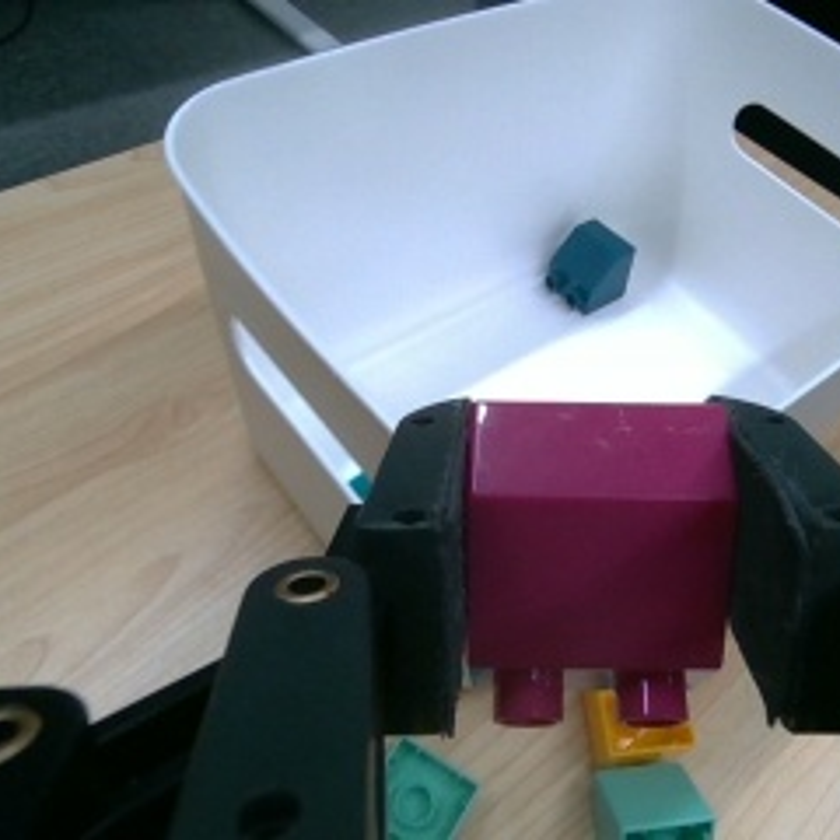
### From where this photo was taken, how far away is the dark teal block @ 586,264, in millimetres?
The dark teal block @ 586,264 has a depth from the camera of 386 mm.

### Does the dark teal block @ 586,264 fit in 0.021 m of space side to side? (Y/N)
N

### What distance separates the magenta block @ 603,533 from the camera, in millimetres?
Measured from the camera, the magenta block @ 603,533 is 90 mm away.

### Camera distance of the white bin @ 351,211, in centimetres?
Measured from the camera, the white bin @ 351,211 is 29.7 cm away.

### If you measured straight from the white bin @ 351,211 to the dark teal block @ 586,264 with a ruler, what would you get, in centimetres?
From the white bin @ 351,211 to the dark teal block @ 586,264 it is 13.4 cm.

